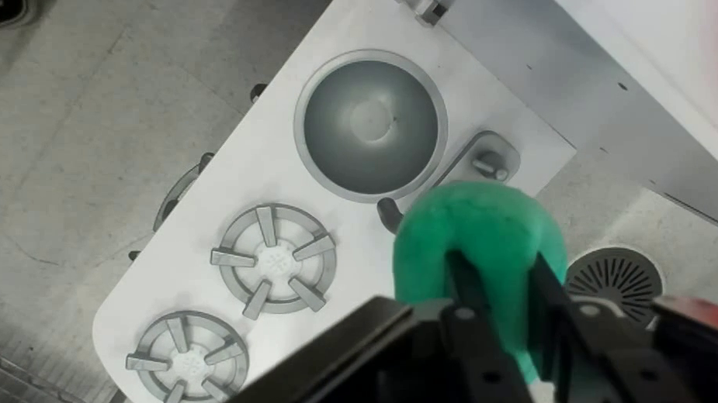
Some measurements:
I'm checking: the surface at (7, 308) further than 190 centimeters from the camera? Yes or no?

no

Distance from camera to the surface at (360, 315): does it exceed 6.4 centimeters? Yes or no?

yes

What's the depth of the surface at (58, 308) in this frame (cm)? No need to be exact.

120 centimeters

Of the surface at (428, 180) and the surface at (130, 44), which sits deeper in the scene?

the surface at (130, 44)

